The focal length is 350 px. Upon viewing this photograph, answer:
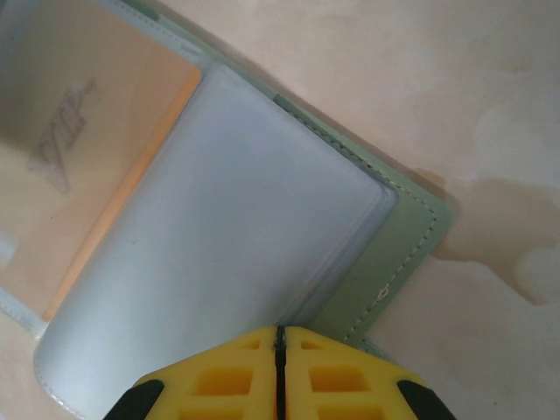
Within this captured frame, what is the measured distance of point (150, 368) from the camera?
0.318ft

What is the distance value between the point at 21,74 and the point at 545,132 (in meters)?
0.15

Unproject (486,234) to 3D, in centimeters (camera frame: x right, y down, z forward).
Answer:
(5.4, 0.5, 9.0)

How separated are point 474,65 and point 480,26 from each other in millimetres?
10

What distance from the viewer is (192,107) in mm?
96

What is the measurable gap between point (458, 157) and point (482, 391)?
62 mm

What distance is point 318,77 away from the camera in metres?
0.10

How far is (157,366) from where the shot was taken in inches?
3.81

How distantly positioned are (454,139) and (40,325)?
13.3 centimetres

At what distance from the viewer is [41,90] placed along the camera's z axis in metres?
0.10

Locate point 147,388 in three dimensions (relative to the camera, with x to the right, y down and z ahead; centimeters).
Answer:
(-2.4, 3.1, 6.1)

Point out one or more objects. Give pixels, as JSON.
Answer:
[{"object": "clear sleeve", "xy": [228, 220]}]

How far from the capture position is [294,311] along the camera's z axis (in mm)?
92

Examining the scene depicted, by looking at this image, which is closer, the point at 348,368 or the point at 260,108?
the point at 348,368

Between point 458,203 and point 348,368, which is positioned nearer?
point 348,368

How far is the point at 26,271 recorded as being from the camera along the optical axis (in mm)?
104

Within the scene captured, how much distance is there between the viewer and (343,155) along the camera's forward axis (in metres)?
0.10

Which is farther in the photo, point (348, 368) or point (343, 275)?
point (343, 275)
